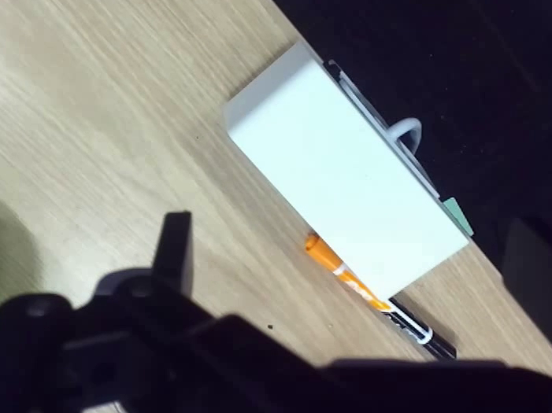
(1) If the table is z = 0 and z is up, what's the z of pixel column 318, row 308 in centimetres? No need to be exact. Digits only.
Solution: 0
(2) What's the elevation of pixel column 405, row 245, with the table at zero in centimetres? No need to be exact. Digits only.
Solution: 5
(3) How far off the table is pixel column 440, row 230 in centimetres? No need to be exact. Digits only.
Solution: 5
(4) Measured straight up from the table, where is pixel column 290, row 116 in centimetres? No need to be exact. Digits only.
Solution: 5
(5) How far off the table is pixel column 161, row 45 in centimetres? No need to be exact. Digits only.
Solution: 0
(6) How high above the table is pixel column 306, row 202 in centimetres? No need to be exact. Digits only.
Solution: 5
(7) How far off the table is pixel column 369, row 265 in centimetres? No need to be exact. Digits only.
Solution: 5
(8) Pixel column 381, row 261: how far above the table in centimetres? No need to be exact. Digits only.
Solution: 5
